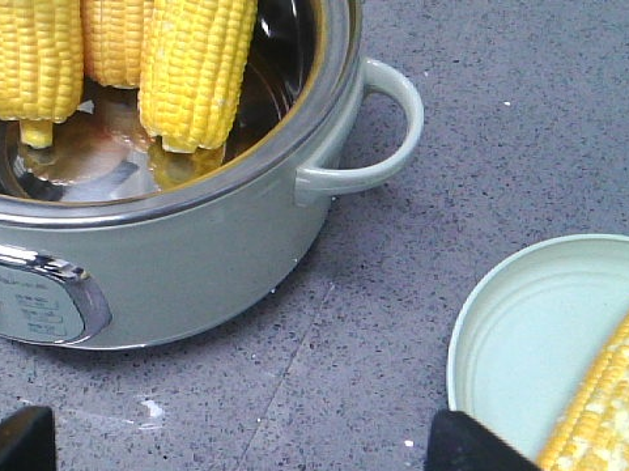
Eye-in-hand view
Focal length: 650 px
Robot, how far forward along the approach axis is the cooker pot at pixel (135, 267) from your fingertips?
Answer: Approximately 5.8in.
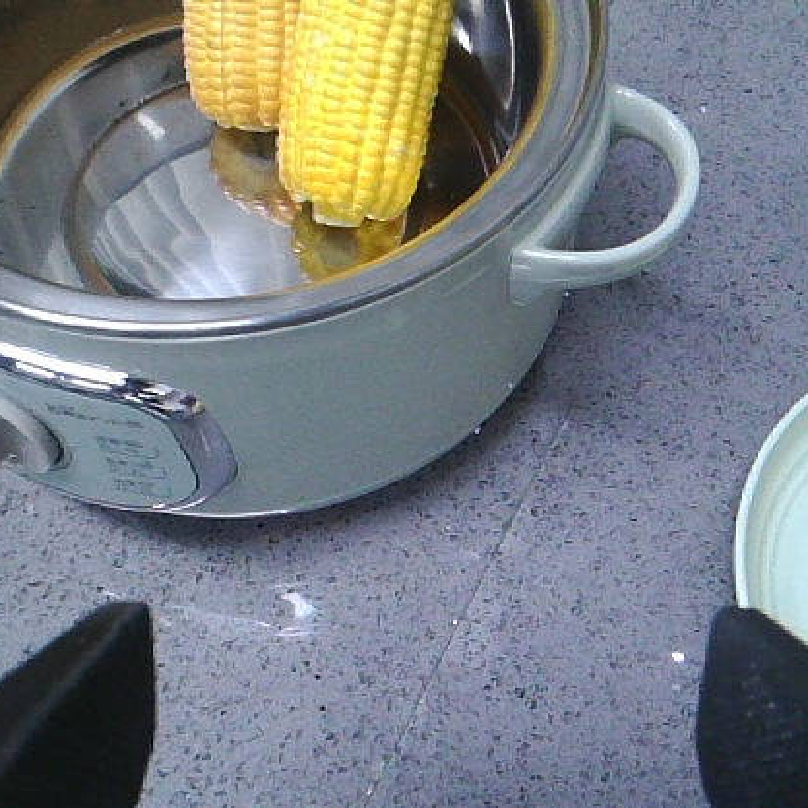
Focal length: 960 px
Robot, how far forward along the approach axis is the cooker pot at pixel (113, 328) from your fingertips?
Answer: Approximately 5.1in.
